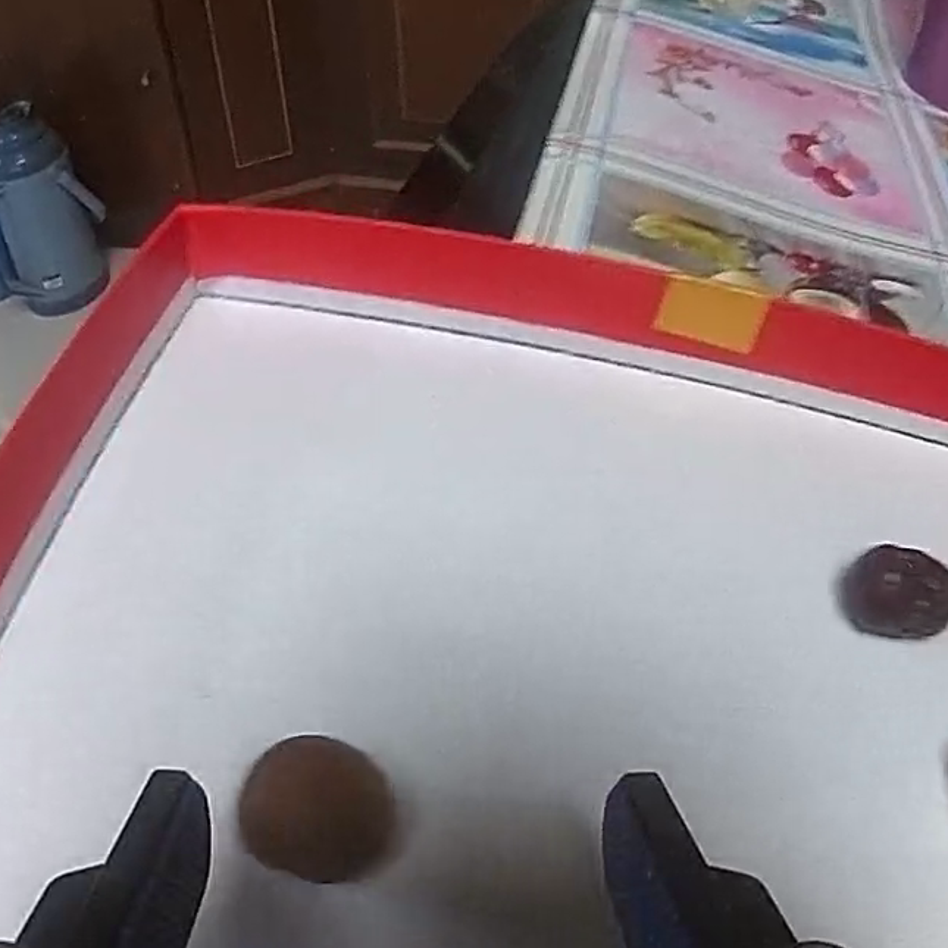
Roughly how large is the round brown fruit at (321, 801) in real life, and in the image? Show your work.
True size ≈ 2.2 cm
Edge pixels: (295, 874), (343, 742)
Size in the image = √((343 - 295)² + (874 - 742)²) = 140 px
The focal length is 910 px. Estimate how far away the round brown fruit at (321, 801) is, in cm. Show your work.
Distance = focal length · true size / size in the image = 910 · 2.2 / 140 = 14.3 cm
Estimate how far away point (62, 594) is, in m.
0.18
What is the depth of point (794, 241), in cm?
27.2
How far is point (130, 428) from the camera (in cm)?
20.7
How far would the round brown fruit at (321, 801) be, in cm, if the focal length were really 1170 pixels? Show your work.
Distance = focal length · true size / size in the image = 1170 · 2.2 / 140 = 18.4 cm
